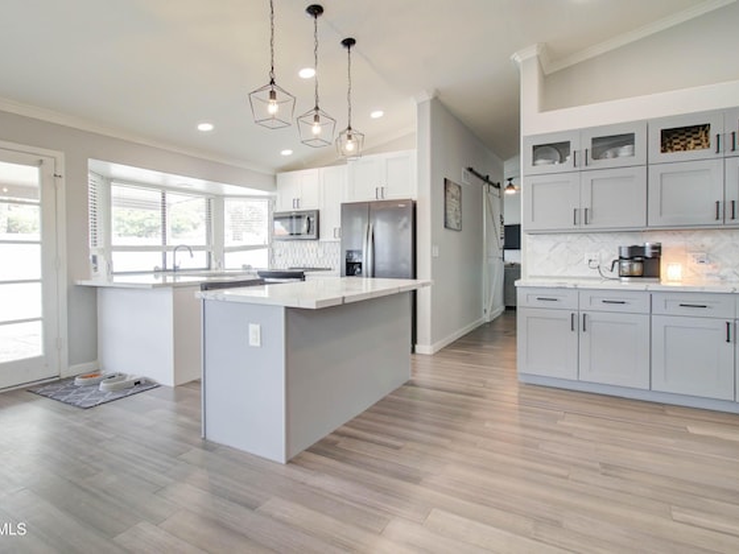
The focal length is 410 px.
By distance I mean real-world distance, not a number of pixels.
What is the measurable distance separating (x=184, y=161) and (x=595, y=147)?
4.38 meters

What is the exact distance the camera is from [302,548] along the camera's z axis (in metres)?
1.60

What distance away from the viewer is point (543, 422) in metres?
2.87

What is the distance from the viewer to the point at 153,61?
323 cm

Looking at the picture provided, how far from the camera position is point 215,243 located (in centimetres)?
601

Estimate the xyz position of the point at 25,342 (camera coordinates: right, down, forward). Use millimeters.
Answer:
(-3034, 576, 3558)

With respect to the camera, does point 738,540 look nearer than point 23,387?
Yes

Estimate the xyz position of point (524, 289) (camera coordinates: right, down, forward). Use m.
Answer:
(1.37, 0.11, 3.71)

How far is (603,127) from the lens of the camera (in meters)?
3.62

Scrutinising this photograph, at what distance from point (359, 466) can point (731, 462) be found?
2.03 m

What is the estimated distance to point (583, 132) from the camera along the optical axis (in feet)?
12.1

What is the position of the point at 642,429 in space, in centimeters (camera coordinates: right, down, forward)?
(178, 100, 278)

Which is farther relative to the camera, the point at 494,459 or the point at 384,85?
the point at 384,85

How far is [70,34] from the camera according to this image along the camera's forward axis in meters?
2.79

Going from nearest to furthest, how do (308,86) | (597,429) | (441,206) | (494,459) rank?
1. (494,459)
2. (597,429)
3. (308,86)
4. (441,206)

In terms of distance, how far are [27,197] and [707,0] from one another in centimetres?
606

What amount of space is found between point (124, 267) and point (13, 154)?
1.74 metres

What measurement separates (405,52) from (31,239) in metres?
3.77

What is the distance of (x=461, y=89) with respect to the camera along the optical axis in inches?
186

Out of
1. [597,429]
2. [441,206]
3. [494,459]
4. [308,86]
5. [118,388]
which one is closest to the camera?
[494,459]

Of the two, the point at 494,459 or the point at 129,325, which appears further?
the point at 129,325

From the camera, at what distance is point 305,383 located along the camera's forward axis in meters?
2.42

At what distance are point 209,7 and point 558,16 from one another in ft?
9.23
